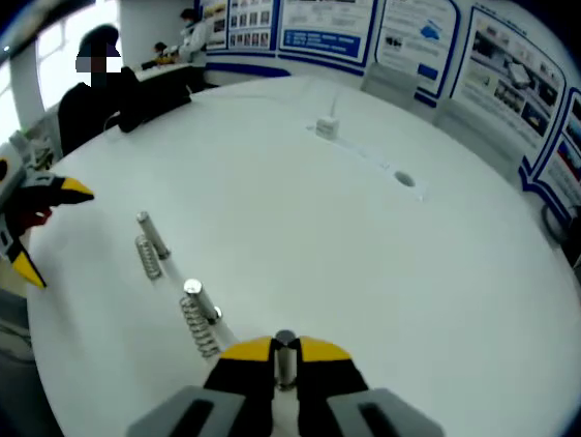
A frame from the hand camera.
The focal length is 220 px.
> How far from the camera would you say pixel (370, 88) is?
Looks like 150.4cm.
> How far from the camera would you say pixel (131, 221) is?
Looks like 22.0cm.
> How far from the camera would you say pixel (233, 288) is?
Looks like 18.0cm.
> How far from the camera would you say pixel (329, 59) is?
Looks like 182.0cm.
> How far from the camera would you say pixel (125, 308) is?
Looks like 14.9cm.
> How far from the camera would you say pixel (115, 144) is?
Looks like 36.7cm.
